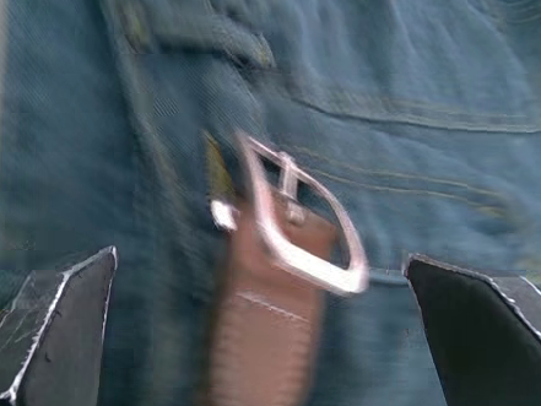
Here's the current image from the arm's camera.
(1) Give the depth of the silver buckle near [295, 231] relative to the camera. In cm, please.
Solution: 12.6
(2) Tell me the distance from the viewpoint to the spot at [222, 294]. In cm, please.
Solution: 11.1
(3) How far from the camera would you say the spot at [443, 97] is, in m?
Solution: 0.226
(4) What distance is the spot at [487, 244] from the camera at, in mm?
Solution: 191
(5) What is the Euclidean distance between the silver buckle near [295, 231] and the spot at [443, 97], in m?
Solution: 0.135
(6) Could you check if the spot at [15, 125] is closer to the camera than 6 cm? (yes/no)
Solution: No
